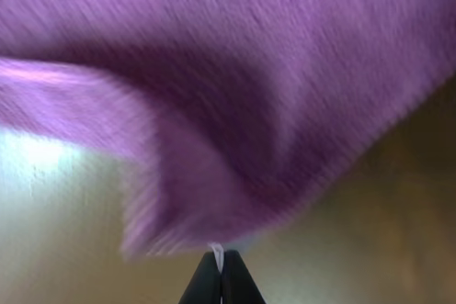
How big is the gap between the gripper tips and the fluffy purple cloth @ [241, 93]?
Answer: 5.9cm
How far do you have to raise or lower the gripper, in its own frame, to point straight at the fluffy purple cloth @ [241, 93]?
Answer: up 5.1cm
